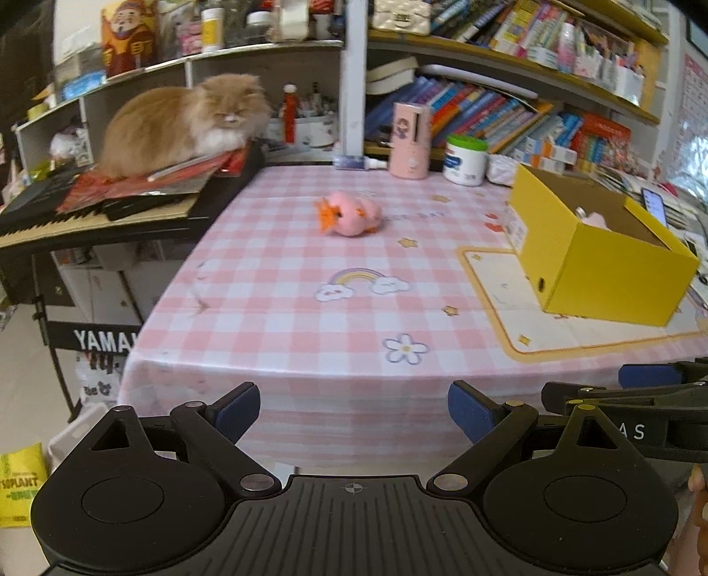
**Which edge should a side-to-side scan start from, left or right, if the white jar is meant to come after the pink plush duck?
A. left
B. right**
A

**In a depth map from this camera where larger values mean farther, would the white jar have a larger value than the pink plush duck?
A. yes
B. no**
A

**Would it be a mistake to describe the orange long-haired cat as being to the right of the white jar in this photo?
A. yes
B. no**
A

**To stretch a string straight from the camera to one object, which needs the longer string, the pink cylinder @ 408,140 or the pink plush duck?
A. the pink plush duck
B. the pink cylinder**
B

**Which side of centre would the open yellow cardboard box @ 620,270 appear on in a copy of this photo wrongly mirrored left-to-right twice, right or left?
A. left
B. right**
B

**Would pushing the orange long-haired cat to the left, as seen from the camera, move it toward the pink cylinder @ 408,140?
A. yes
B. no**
B

